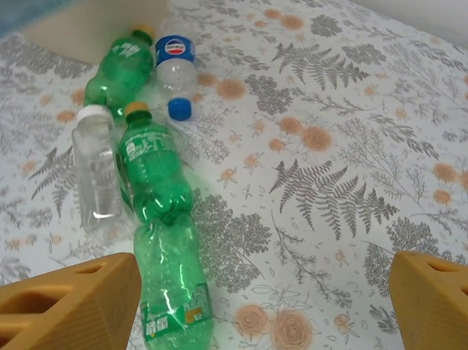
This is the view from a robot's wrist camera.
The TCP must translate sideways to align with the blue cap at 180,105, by eleven centimetres to the left.
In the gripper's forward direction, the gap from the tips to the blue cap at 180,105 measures thirty-four centimetres.
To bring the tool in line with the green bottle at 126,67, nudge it left.
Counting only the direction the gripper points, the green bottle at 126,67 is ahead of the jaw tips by thirty-six centimetres.
